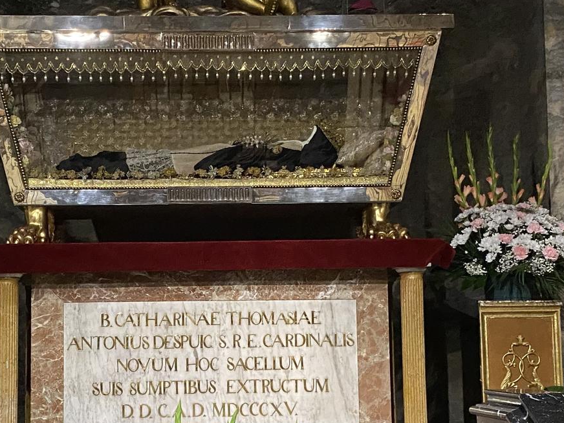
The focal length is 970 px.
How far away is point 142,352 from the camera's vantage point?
6048 mm

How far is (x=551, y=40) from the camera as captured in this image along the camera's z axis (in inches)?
286

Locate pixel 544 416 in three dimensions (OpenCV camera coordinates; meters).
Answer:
(1.14, 0.89, 4.21)

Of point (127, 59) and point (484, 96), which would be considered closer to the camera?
point (127, 59)

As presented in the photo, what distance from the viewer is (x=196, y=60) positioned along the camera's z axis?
6.89m

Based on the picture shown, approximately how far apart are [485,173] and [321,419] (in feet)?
10.1

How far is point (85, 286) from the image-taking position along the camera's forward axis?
19.9ft

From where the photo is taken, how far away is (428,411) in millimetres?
8244

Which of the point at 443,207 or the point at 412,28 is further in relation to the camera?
the point at 443,207

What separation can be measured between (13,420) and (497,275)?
3184 millimetres

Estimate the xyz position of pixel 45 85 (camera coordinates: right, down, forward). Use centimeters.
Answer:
(-171, -91, 702)

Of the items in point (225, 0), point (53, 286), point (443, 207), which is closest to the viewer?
point (53, 286)

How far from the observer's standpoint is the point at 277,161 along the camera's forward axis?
7139mm

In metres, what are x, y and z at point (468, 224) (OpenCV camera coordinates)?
(1.22, 0.09, 6.43)

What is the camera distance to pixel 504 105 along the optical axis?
26.2ft

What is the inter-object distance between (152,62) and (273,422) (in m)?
2.66

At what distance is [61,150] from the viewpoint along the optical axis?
7.15m

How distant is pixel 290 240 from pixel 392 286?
6.47ft

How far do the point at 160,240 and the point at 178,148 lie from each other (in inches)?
34.9

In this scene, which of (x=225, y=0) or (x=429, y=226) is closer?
(x=225, y=0)

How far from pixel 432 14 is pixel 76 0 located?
12.7ft

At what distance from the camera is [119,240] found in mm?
8362

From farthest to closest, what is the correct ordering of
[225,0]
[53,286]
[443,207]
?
1. [443,207]
2. [225,0]
3. [53,286]
